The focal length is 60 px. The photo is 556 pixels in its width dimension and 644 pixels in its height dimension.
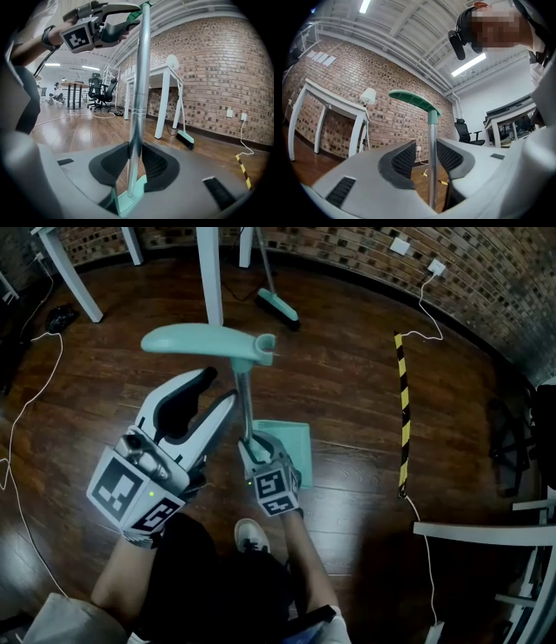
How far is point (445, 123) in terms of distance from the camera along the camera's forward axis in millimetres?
2134

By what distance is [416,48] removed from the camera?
5.122 ft

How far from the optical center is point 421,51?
63.08 inches

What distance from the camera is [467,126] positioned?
2.15 m

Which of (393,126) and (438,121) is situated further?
(438,121)

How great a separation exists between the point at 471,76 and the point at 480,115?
5.378ft

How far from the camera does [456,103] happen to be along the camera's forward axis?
8.694 feet

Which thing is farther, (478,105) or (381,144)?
(478,105)

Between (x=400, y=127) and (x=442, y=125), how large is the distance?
1346mm

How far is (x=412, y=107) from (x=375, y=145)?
3.319 ft

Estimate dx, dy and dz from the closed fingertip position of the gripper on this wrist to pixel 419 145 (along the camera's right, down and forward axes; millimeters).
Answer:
(-72, 743, 1105)

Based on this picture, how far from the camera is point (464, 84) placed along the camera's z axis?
2053 mm

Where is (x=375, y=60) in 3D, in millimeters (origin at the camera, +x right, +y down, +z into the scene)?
(-1103, -1120, 1108)

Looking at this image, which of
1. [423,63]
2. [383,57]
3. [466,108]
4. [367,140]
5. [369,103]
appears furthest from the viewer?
[466,108]

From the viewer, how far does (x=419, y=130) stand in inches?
53.33

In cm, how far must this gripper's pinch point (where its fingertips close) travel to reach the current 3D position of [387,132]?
106.7

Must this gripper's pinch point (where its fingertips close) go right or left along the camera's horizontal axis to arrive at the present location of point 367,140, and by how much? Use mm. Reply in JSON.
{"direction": "left", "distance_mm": 533}

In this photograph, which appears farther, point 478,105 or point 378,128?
point 478,105

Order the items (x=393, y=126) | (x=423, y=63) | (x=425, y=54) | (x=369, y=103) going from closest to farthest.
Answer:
(x=369, y=103), (x=393, y=126), (x=425, y=54), (x=423, y=63)

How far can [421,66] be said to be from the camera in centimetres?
170.2

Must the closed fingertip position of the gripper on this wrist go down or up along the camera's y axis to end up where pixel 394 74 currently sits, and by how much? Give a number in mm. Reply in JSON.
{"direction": "up", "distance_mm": 872}

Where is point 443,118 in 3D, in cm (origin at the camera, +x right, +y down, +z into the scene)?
(73.7, 34.7, 214.4)

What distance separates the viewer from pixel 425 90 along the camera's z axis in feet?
6.49

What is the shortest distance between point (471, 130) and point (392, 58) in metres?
3.58

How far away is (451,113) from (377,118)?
271.3 centimetres

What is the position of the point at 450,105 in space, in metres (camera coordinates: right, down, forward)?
(1.299, -0.113, 2.869)

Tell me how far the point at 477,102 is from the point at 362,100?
10.884 feet
